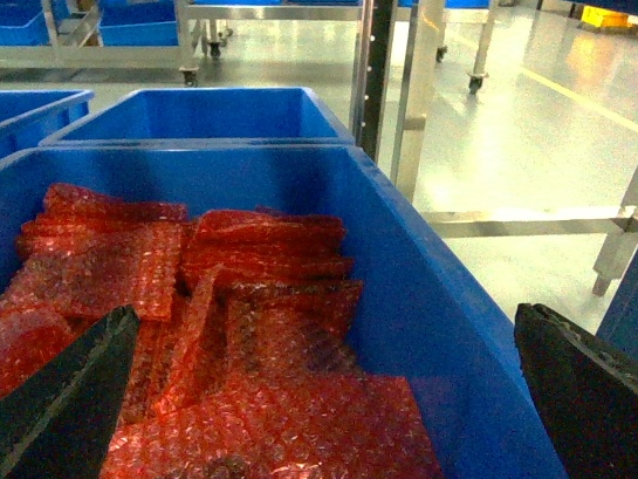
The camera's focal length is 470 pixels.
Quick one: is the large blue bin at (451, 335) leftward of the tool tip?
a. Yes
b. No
b. No

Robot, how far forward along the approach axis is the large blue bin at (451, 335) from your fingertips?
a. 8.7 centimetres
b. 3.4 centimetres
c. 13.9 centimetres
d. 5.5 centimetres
a. 8.7 centimetres

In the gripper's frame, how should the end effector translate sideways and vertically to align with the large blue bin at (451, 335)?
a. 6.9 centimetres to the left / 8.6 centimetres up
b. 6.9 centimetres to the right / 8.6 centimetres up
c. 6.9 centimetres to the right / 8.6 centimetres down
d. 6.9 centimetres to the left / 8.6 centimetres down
c. 6.9 centimetres to the right / 8.6 centimetres down

